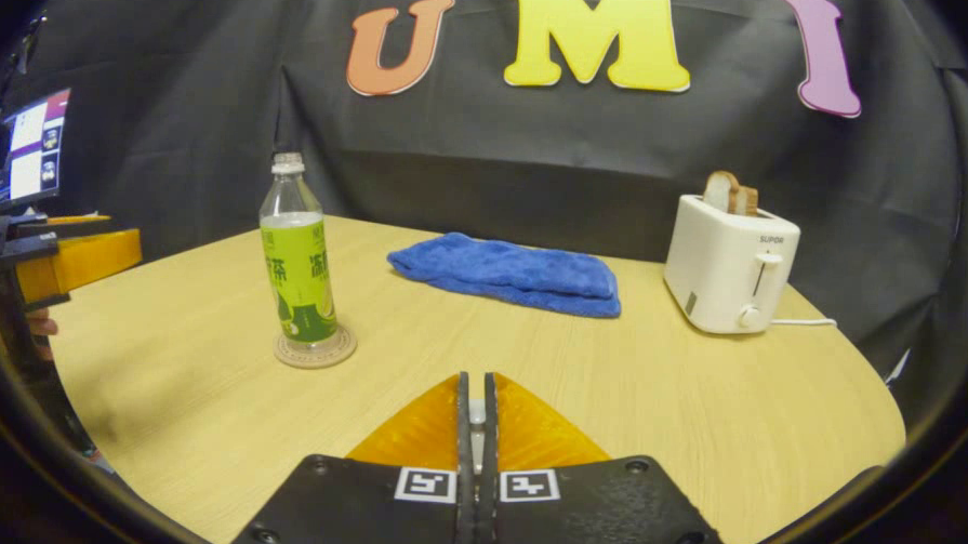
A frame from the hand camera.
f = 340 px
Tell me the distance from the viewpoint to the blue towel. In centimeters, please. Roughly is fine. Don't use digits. forty-seven centimetres
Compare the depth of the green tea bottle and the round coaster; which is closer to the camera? the green tea bottle
